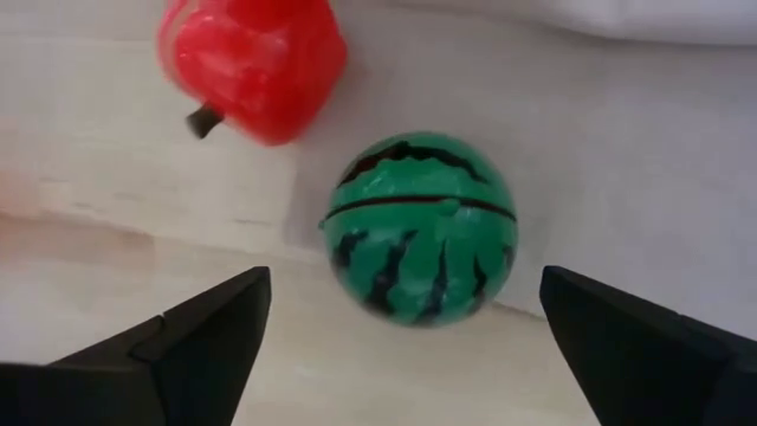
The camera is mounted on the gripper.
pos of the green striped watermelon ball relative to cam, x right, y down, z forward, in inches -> (0.5, 0.1, 4.0)
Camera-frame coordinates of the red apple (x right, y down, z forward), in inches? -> (-1.5, -1.9, 4.8)
